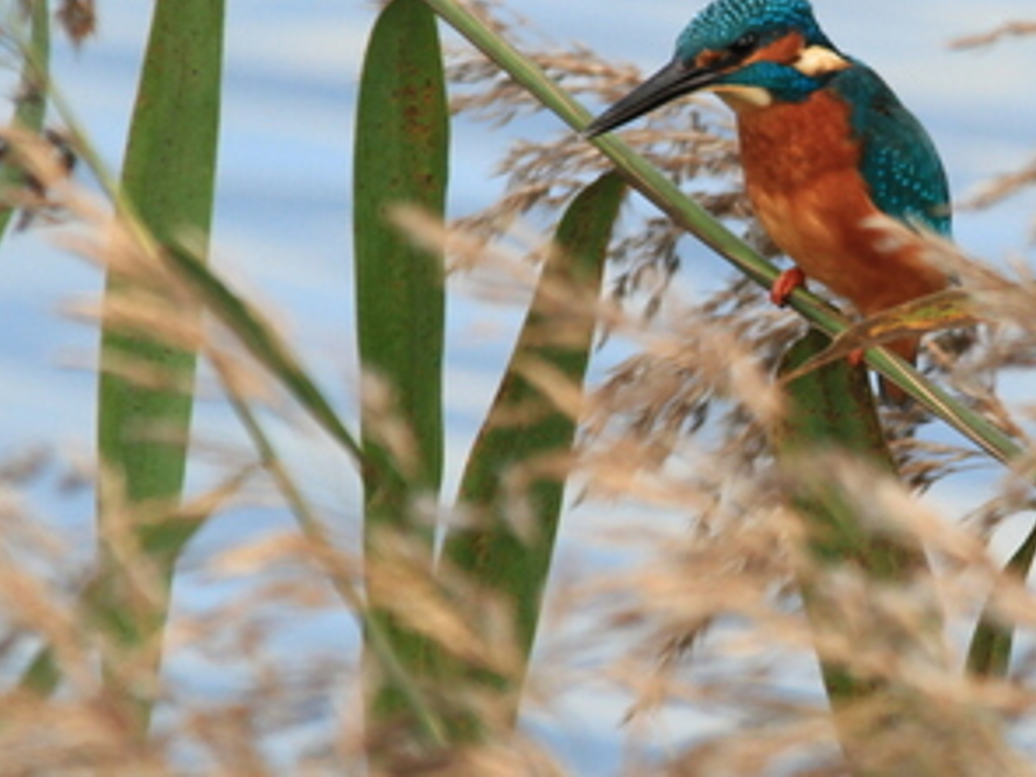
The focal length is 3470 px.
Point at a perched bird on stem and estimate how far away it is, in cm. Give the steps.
Position in the image: (813, 148)
Edges: (701, 12), (929, 292)
Span in pixels = sqrt((929 - 701)^2 + (292 - 12)^2) = 361 px
Physical span ≈ 9.8 cm
Depth = focal length * physical span / span in pixels = 3470 * 9.8 / 361 = 94.2 cm
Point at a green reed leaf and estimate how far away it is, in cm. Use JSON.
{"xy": [169, 222], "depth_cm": 74.1}
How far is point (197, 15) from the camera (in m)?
0.761
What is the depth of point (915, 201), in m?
0.977
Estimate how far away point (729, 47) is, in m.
0.935
